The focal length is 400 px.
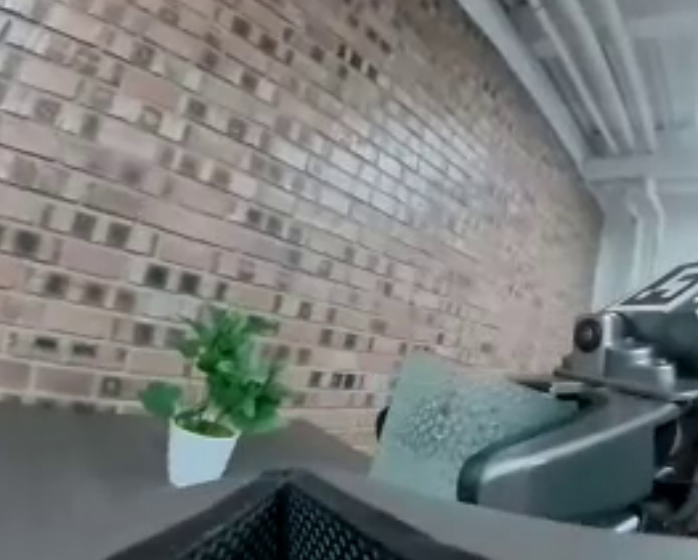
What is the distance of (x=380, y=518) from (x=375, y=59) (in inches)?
49.52

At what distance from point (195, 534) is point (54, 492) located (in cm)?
51.5

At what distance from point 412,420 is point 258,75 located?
0.91 meters

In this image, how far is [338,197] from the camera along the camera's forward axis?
3.497 feet

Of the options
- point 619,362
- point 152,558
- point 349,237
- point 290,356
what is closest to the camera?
point 152,558

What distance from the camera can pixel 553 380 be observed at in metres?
0.21

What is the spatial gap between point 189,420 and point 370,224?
0.78 meters

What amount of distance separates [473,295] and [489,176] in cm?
51.0

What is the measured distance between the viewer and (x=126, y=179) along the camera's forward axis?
2.223 feet

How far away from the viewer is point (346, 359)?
1.16 meters

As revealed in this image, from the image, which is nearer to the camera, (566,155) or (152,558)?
(152,558)

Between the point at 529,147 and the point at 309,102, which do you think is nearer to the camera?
the point at 309,102

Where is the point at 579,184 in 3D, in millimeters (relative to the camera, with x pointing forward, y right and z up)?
(2644, 1637, 656)

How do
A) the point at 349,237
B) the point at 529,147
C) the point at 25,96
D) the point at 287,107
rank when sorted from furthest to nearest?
the point at 529,147 > the point at 349,237 > the point at 287,107 > the point at 25,96

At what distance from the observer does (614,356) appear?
0.18 metres

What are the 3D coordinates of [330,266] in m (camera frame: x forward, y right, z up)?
(1.072, -0.049, 0.035)

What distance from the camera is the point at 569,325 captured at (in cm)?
274.3

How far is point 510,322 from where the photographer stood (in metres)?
1.96

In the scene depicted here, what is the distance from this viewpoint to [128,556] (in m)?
0.06

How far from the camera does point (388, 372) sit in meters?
1.31

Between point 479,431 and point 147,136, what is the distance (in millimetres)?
782

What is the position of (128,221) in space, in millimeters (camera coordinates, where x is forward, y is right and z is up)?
(691, -420, 112)
